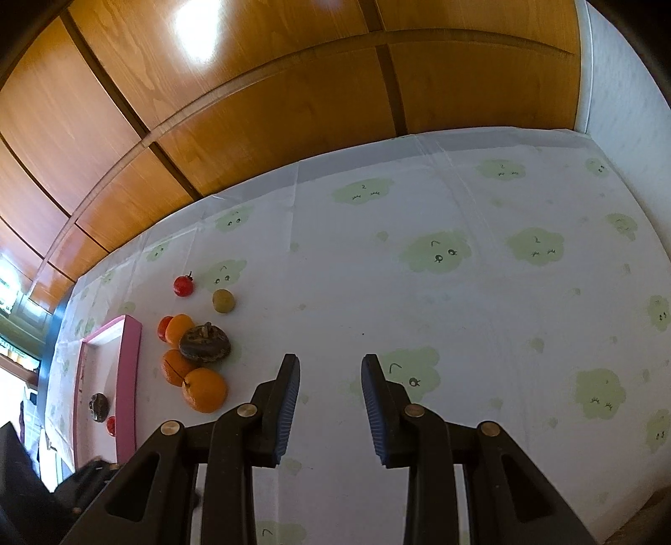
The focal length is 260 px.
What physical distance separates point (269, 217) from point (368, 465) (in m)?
0.29

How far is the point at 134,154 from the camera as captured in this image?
1.026 feet

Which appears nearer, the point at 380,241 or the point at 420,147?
the point at 380,241

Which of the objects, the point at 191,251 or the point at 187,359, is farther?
the point at 191,251

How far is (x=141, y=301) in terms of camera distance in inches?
12.60

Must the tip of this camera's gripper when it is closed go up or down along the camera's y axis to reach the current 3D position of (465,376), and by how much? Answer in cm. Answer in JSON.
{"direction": "down", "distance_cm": 2.4}

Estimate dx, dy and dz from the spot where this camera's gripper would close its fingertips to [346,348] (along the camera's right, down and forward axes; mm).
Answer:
(12, 7, 71)

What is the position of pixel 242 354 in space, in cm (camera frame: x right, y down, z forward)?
(-8.2, 5.7, 22.5)

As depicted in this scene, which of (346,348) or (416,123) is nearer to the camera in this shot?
(346,348)

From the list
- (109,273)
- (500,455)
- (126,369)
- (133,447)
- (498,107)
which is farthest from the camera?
(109,273)

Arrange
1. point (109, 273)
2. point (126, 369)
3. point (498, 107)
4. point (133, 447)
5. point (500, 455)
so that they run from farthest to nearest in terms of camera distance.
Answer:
point (109, 273) > point (498, 107) > point (126, 369) > point (133, 447) > point (500, 455)

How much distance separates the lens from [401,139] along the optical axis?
0.31 metres

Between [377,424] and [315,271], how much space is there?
182mm

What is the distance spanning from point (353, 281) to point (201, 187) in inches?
14.32

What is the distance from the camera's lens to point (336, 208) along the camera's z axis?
0.28 m

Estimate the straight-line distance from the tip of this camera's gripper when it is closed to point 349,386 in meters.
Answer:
0.07

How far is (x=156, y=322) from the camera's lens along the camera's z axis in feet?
0.94

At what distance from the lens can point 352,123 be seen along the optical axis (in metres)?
0.32

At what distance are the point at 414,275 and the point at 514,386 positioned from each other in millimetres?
124

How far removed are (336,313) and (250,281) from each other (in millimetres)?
106

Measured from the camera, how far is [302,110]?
0.30 metres

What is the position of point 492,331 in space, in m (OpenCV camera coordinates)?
(0.125, 0.030, 0.168)

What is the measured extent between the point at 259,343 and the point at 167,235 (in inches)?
12.22

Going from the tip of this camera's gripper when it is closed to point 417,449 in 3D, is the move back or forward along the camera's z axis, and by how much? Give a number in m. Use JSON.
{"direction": "back", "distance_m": 0.068}

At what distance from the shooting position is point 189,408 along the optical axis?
0.21m

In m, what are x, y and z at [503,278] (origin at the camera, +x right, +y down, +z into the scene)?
(0.147, -0.012, 0.184)

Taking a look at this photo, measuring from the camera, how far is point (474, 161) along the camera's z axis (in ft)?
0.85
